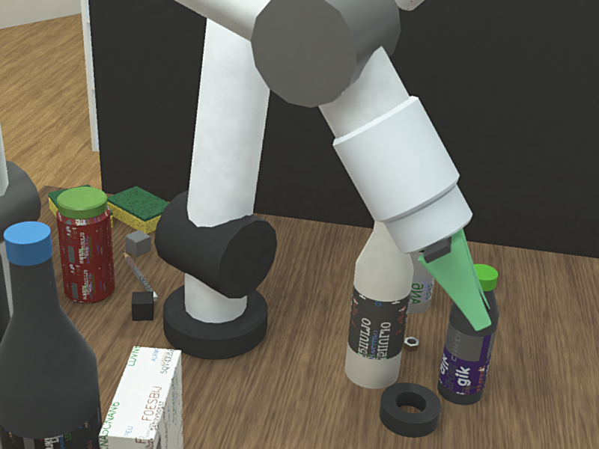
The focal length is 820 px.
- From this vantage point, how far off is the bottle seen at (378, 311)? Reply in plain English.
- From the lens, the bottle seen at (378, 311) is about 0.838 m away.
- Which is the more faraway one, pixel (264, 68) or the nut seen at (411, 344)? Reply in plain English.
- Looking at pixel (264, 68) and the nut seen at (411, 344), the one further back is the nut seen at (411, 344).
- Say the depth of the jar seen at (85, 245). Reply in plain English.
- In this image, the depth of the jar seen at (85, 245) is roughly 0.948 m.
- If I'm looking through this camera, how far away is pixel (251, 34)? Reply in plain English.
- The estimated depth of pixel (251, 34) from the camera is 0.608 m.
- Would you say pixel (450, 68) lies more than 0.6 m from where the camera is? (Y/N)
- Y.
